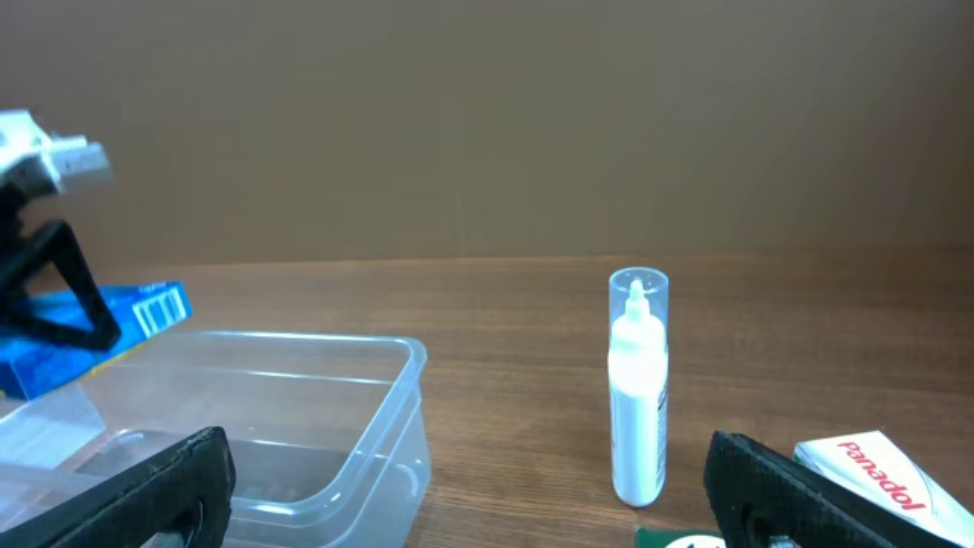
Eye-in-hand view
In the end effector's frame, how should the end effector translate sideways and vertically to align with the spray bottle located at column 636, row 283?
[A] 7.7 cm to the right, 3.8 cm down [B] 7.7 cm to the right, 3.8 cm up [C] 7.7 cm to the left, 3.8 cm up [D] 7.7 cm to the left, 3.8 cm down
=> A
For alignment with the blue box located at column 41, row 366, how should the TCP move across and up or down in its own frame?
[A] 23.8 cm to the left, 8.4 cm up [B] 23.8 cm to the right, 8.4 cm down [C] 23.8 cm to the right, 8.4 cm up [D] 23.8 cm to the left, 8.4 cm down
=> D
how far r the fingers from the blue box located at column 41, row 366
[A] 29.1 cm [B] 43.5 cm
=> A
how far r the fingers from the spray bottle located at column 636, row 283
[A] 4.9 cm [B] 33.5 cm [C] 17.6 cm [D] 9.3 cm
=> C
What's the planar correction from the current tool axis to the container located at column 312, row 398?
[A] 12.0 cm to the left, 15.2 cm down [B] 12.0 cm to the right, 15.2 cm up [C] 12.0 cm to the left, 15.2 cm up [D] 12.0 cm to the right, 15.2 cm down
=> A
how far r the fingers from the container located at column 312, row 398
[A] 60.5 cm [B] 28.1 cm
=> B
